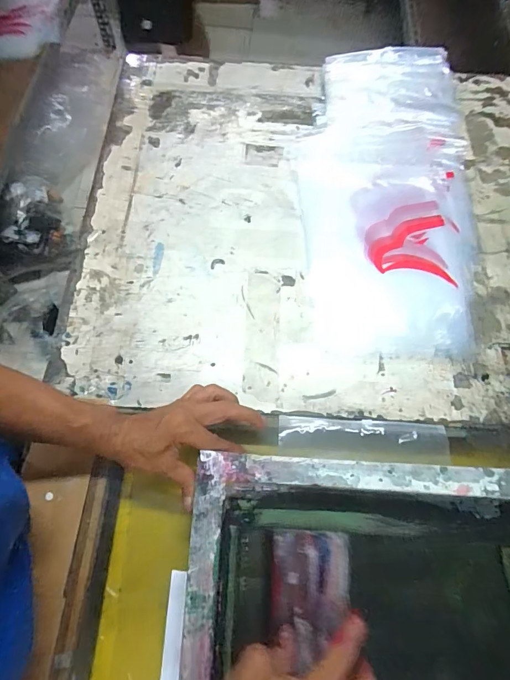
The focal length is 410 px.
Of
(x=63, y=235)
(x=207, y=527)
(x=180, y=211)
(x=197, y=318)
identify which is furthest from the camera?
(x=63, y=235)

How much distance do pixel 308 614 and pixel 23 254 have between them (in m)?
1.355

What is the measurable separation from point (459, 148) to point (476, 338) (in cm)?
31.8

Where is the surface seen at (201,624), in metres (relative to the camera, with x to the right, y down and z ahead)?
(-0.049, 0.261, 0.371)

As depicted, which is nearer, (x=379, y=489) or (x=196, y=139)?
(x=379, y=489)

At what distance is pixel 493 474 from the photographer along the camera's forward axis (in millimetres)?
423

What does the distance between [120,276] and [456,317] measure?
455 mm

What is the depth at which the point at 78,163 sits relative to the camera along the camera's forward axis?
5.145 feet

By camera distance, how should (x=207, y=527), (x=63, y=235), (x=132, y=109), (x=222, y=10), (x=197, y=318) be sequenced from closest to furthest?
(x=207, y=527) → (x=197, y=318) → (x=132, y=109) → (x=63, y=235) → (x=222, y=10)

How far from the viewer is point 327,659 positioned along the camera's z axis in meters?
0.321

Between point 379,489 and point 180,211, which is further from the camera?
point 180,211

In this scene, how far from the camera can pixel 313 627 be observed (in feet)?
1.183

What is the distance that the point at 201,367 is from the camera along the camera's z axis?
509mm

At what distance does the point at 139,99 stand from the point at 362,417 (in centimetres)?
61.7

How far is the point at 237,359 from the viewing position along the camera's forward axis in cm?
51.5

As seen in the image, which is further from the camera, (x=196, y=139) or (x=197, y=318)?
(x=196, y=139)

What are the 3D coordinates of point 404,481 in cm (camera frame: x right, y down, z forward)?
(15.5, 14.7, 41.9)

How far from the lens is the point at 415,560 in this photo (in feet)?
1.407

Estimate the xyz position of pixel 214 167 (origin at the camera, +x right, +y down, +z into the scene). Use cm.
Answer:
(-6.3, -26.9, 63.2)

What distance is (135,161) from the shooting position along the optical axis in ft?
2.078

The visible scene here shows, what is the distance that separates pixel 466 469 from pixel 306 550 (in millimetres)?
188

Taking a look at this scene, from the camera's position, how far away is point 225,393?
0.455 m

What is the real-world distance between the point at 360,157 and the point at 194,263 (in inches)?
11.75
